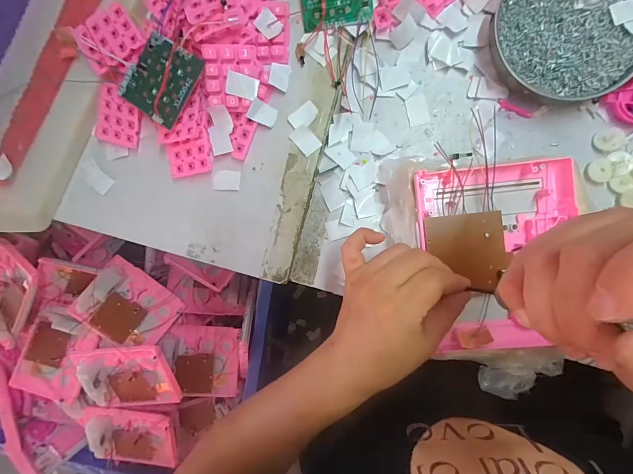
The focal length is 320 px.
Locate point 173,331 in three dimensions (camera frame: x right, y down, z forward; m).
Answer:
(-0.282, 0.187, 0.633)

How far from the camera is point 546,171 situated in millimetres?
284

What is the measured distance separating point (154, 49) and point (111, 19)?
57 millimetres

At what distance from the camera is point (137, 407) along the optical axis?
1.943ft

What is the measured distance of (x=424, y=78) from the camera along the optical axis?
326 mm

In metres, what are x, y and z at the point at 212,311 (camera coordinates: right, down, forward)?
(-0.213, 0.154, 0.658)

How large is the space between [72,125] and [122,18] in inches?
4.89

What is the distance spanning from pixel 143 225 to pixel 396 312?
0.291 meters

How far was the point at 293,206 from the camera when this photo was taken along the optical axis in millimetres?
328

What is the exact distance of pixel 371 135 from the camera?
13.09 inches

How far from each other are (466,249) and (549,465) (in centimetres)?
16.0

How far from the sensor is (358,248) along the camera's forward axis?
267mm

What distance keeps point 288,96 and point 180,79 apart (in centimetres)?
10.4

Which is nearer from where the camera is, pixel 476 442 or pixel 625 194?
pixel 476 442

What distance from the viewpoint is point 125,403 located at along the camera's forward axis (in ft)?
1.917

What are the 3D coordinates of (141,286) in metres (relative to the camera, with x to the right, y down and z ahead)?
(-0.335, 0.095, 0.613)

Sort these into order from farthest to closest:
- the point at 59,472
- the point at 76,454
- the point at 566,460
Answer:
the point at 59,472, the point at 76,454, the point at 566,460

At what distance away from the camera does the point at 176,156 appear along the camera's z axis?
1.095 feet

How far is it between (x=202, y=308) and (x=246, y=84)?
19.12 inches

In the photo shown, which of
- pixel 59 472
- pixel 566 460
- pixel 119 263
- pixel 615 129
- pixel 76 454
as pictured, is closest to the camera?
pixel 566 460

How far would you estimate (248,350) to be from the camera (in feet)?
1.964

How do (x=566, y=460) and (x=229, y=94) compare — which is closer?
(x=566, y=460)

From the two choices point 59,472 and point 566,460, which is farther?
point 59,472
